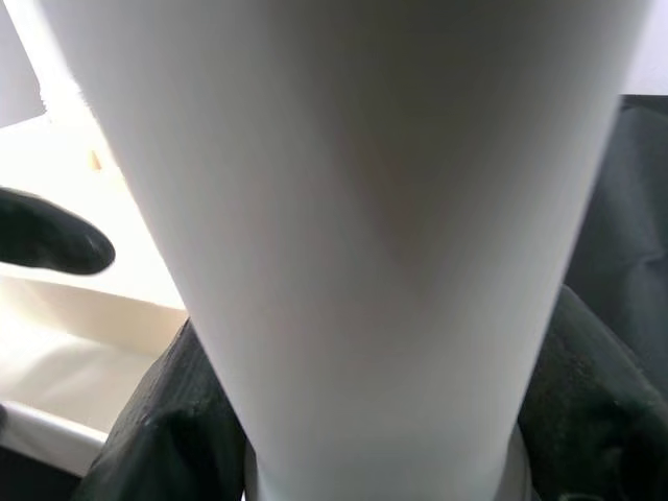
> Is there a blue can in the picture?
No, there is no blue can in view.
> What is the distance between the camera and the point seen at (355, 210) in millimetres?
~47 mm
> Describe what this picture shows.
A large, smooth, pale object that narrows toward the bottom fills the middle of the view, with dark shapes on both sides and a brightly lit white area on the left.
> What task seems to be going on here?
The gripper seems to be holding or handling a pale, tapered object, though the exact task isn't clear.
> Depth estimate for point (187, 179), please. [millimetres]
~48 mm
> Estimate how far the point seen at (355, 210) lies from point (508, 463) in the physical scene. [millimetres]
~45 mm
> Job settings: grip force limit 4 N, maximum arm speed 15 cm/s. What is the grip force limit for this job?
The grip force limit is 4 N.
